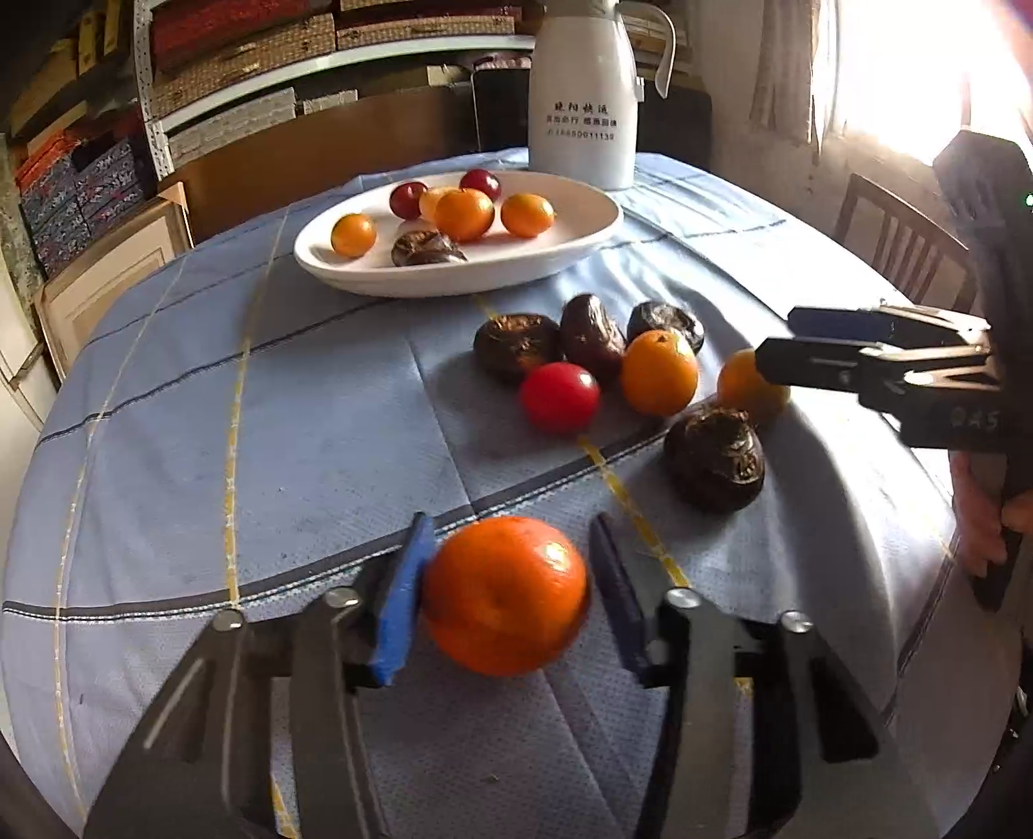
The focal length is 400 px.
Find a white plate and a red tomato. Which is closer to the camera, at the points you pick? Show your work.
White plate: pixel (586, 213), depth ≈ 29.7 cm
Red tomato: pixel (561, 392), depth ≈ 14.9 cm
Comparison: 14.9 < 29.7
Closer: red tomato
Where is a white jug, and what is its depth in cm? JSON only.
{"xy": [604, 91], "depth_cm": 31.9}
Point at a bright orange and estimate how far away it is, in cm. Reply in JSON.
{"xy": [507, 584], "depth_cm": 8.7}
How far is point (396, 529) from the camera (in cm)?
13.8
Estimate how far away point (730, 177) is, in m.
1.170
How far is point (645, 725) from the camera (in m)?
0.089
